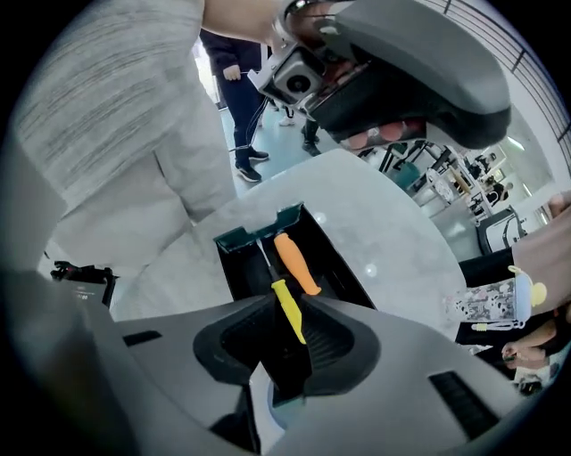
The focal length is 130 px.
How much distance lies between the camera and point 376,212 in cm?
28.7

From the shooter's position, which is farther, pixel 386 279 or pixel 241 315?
pixel 386 279

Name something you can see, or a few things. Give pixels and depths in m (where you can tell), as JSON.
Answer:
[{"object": "orange screwdriver", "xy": [295, 264], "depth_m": 0.198}, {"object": "grey table", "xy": [393, 240], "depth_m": 0.263}, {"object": "yellow screwdriver", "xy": [288, 306]}, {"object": "black box", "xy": [252, 235], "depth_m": 0.190}]

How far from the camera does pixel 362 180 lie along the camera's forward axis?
1.057 ft

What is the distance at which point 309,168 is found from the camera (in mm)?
312

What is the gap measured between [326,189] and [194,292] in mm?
336

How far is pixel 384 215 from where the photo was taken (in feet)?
0.942

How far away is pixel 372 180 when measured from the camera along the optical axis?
1.075 ft

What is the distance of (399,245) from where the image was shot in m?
0.260

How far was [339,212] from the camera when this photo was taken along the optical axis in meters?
0.274

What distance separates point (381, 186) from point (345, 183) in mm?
119

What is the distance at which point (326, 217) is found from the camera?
0.871ft

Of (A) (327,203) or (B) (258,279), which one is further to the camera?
(A) (327,203)

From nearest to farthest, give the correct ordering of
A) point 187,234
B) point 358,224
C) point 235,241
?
point 235,241 < point 187,234 < point 358,224

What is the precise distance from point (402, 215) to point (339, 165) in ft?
0.720

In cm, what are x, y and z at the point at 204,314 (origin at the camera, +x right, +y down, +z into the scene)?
(-4.8, 5.0, 6.2)

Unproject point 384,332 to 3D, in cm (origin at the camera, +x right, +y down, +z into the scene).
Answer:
(4.2, 4.6, 4.2)

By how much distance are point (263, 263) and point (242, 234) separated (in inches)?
2.59
